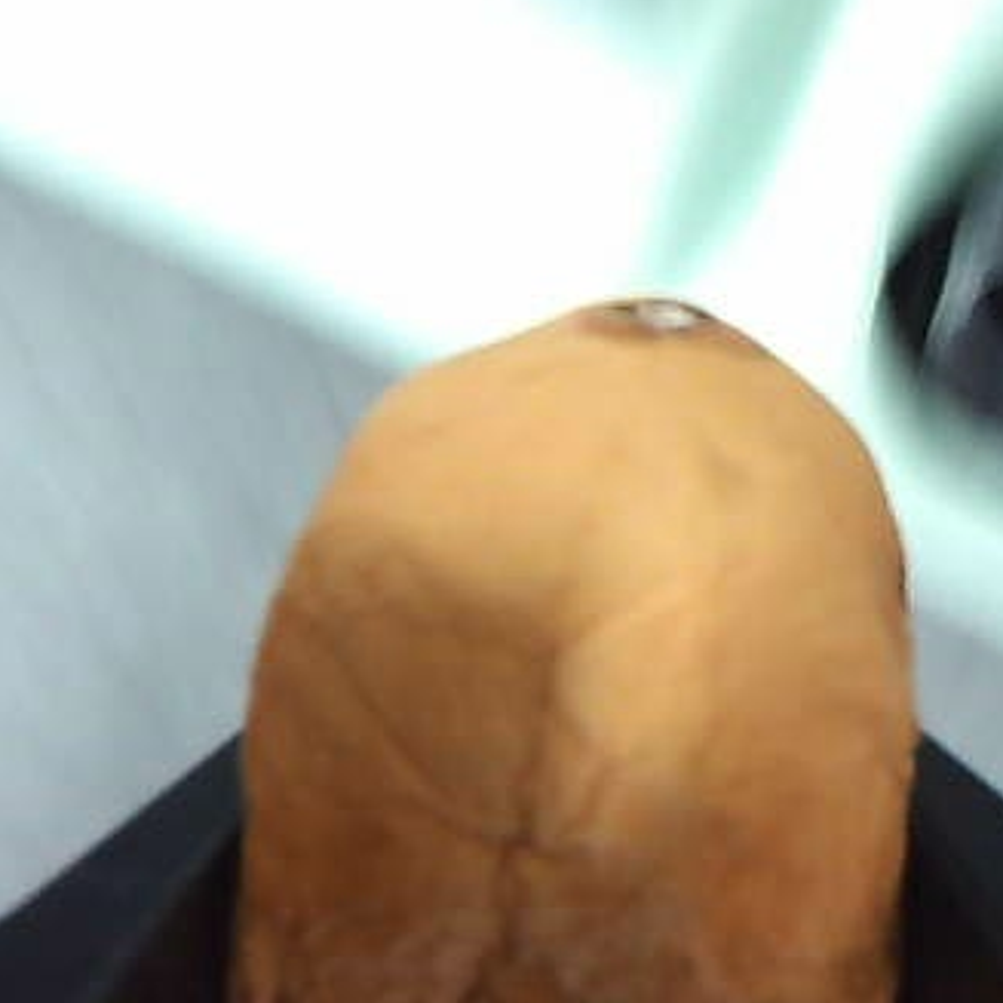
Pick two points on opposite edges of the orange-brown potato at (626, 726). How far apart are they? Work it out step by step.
Physical size ≈ 4.4 cm
Edge pixels: (249, 726), (915, 726)
Apparent size = 915 - 249 = 666 px
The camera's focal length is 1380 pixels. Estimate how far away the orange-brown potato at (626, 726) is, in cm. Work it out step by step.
Distance = focal length × physical size / apparent size = 1380 × 4.4 / 666 = 9.1 cm
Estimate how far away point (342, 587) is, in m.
0.090
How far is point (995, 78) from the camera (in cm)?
20.7
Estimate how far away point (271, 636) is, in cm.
9.5
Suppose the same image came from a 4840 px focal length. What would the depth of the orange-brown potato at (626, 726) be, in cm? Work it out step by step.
Distance = focal length × physical size / apparent size = 4840 × 4.4 / 666 = 32.0 cm
